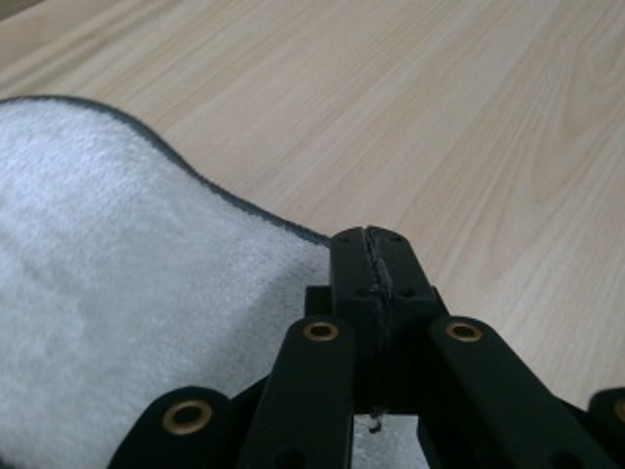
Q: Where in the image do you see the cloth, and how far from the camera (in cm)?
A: (81, 294), 12.1 cm
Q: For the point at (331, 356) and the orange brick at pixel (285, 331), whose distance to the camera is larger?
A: orange brick not visible
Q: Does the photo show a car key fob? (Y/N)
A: N
